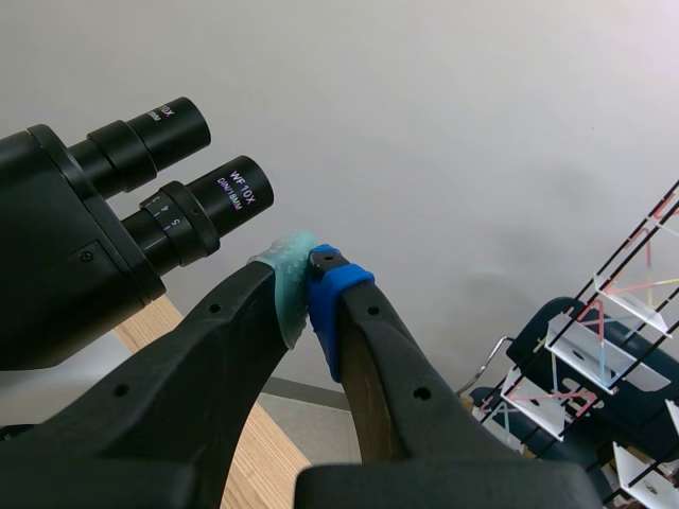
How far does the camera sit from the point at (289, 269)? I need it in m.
0.113 meters
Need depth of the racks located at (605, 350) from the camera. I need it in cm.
81.3 centimeters
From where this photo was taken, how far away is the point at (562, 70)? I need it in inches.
36.5 inches
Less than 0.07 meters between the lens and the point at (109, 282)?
No
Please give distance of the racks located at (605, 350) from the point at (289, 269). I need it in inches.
35.3 inches
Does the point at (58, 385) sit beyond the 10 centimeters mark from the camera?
Yes
